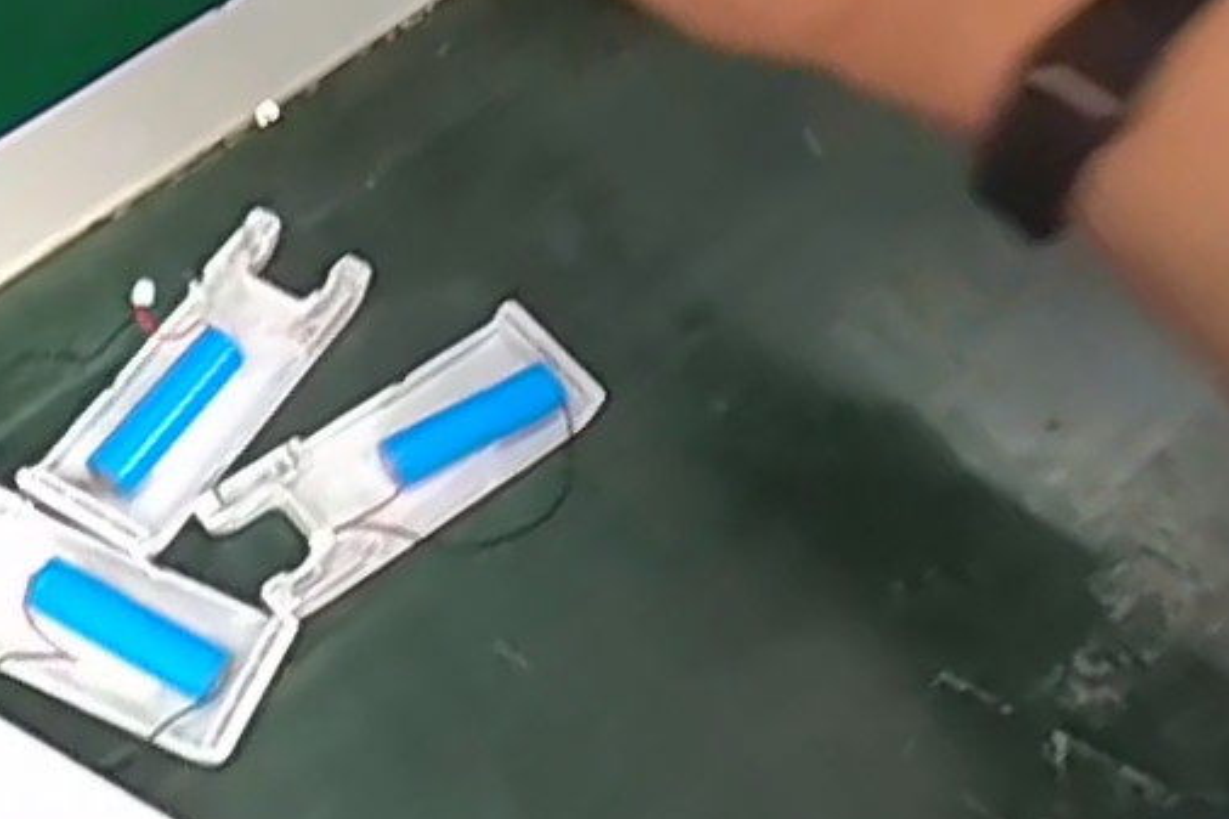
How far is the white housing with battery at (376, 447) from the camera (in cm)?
39.8
